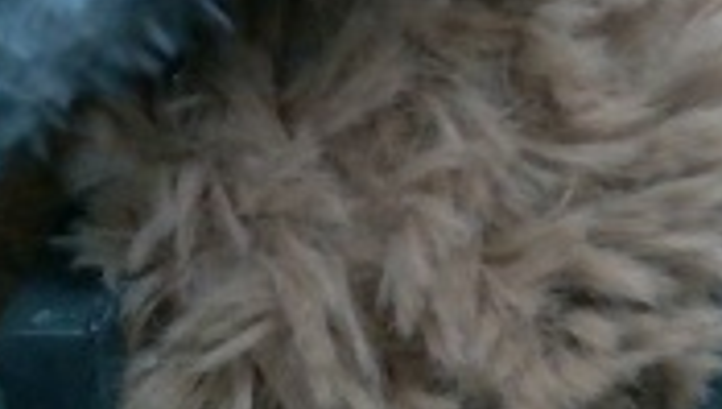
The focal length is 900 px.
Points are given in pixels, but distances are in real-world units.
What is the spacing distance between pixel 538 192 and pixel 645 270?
1.0 cm

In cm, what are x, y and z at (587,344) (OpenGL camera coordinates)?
(1.7, -1.1, -7.0)

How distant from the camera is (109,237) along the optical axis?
0.075m

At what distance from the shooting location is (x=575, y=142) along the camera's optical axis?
7.2 cm

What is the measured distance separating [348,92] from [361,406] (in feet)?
0.081

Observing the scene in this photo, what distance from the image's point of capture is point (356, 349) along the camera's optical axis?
0.070 m

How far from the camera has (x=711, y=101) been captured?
0.236 ft

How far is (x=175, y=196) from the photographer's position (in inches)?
2.85

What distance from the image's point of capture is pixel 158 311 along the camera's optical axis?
0.241 ft

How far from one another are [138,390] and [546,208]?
36mm

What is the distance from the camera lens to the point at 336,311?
0.070 metres

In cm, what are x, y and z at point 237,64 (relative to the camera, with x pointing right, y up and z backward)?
(-1.0, 1.1, -7.2)

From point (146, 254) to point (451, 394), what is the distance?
0.088ft

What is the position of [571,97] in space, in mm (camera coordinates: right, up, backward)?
(16, 8, -71)

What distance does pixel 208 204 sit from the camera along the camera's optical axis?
0.072 m

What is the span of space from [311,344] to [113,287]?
1.8 centimetres

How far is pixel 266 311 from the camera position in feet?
0.232
